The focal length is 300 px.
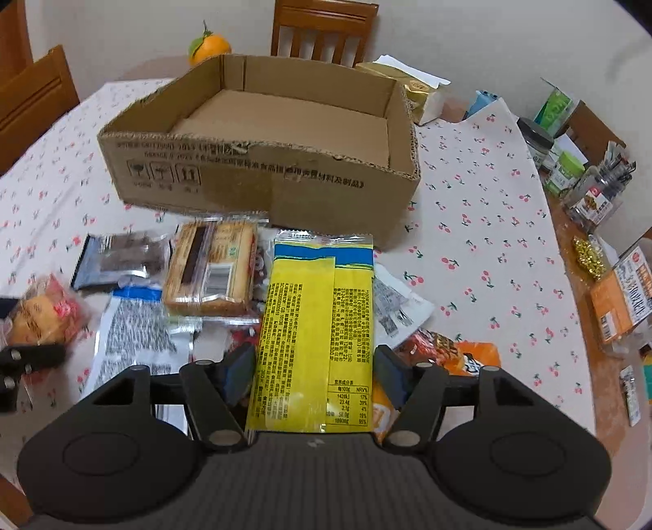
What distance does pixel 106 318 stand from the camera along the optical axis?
0.177m

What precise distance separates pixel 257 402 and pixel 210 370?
4.5 centimetres

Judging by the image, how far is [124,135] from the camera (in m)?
0.175

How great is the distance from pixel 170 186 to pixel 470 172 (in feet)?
1.163

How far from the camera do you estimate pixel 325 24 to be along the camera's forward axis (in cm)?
83.7

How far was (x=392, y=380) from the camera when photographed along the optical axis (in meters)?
0.106

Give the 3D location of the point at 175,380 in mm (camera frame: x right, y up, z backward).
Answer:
(-45, -33, -87)

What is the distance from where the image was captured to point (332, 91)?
1.163ft

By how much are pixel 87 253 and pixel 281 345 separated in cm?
18.4

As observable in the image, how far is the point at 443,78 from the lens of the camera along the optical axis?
986mm

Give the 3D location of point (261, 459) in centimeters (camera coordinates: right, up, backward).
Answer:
(-1.0, -3.4, -5.0)

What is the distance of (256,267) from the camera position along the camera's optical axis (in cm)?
21.7

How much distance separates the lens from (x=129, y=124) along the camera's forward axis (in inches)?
8.30

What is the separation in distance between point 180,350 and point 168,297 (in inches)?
1.42

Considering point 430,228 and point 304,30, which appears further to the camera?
point 304,30

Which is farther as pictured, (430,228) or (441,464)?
(430,228)

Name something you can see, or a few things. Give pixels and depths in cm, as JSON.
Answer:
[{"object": "yellow pack", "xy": [316, 326], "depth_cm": 15.3}, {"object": "brown cake slice", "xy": [212, 269], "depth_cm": 18.6}, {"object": "white-and-blue pouch", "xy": [135, 326], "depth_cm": 17.4}, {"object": "dark bar", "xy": [122, 257], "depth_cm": 19.5}, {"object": "box", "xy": [261, 192], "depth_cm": 21.1}]
